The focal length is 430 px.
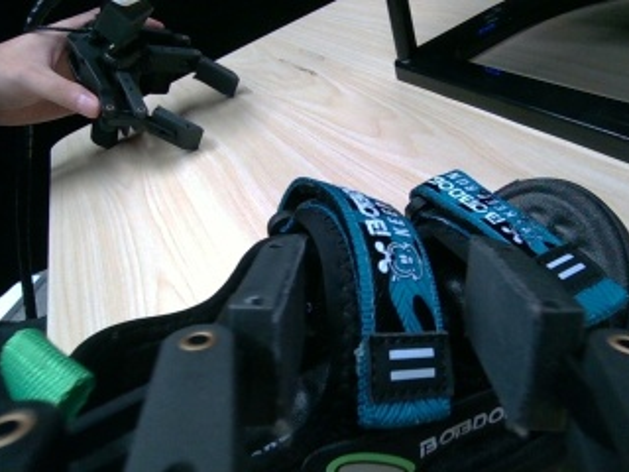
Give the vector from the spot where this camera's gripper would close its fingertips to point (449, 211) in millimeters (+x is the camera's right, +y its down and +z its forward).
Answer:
(24, -14, 15)

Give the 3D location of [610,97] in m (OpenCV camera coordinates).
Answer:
(0.174, -0.082, 0.237)

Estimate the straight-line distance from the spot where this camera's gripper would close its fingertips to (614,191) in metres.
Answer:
0.146

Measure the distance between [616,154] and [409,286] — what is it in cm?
17.5

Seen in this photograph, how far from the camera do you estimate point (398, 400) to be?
0.097m

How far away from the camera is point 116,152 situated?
436 millimetres

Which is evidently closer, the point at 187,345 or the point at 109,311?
the point at 187,345

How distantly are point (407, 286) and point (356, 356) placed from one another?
21mm

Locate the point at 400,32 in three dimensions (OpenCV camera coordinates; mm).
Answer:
(65, -154, 319)

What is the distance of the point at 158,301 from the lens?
0.244 m

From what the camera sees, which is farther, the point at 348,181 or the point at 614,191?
the point at 348,181

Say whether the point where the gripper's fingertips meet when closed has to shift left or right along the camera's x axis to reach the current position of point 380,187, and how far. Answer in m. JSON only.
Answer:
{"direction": "right", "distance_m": 0.022}

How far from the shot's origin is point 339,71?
39.6 centimetres

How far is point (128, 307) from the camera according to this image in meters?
0.249

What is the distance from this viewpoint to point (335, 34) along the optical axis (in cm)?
47.7

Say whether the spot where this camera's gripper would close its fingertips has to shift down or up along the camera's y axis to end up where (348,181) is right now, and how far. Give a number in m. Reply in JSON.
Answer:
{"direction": "up", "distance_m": 0.040}

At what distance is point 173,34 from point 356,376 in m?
0.415

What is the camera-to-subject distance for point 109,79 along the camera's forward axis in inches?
13.99

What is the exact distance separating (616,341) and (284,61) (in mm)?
463

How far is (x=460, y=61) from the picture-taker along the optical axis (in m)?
0.302

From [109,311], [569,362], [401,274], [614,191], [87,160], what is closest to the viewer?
[569,362]

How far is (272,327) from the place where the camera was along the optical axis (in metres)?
0.068

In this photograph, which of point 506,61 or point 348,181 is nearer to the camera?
point 348,181

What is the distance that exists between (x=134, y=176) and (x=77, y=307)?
0.148 m

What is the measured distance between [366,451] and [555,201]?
116 mm

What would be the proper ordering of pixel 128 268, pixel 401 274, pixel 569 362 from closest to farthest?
pixel 569 362
pixel 401 274
pixel 128 268

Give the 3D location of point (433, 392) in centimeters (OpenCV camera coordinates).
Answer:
(2.5, 3.3, 8.8)
